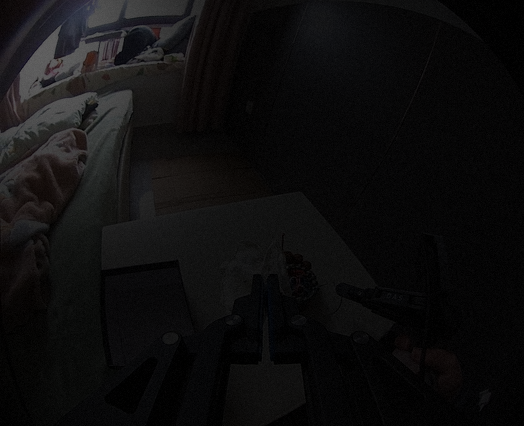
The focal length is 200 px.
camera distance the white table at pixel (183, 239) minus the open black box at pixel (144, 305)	9.4 cm.
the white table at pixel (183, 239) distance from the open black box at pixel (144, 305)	12.7 cm.
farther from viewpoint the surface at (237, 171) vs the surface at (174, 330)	The surface at (237, 171).
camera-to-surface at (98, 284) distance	21.4 cm.
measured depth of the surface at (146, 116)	126.1 cm.
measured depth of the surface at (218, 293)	26.6 cm.
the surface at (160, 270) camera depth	21.6 cm.
